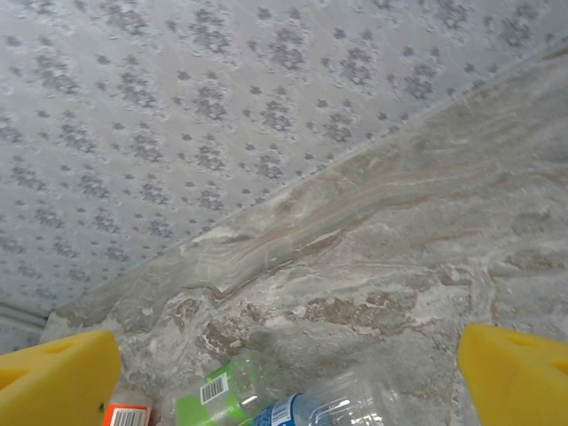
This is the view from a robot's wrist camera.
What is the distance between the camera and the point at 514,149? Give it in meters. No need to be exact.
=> 0.35 meters
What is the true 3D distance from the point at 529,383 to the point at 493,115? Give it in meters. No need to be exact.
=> 0.39 meters
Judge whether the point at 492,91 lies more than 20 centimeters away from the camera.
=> Yes
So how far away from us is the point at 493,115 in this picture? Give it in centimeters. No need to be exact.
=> 38 centimeters
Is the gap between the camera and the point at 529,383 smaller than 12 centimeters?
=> Yes
